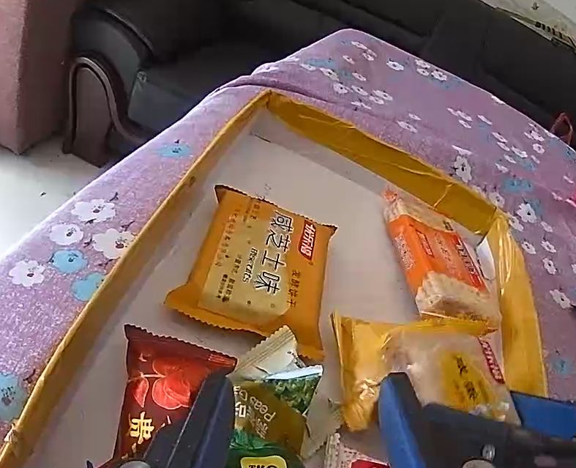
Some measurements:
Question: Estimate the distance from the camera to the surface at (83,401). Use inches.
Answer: 6.7 in

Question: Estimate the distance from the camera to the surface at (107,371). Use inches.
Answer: 7.2 in

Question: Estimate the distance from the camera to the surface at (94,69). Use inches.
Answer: 47.1 in

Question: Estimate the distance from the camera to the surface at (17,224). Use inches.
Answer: 44.4 in

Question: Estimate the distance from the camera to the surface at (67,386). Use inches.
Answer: 6.2 in

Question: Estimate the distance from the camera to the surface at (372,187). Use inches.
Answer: 14.1 in

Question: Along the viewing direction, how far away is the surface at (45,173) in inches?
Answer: 50.8 in

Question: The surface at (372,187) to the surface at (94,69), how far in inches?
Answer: 45.2 in

